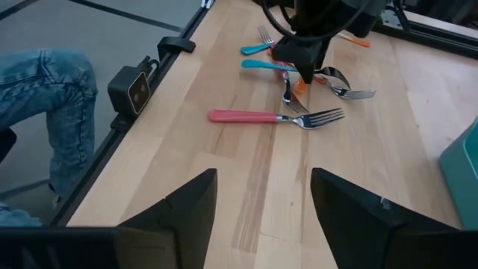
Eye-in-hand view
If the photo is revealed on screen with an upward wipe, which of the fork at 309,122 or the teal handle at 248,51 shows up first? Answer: the fork
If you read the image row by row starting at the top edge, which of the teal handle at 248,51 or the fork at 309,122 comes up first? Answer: the teal handle
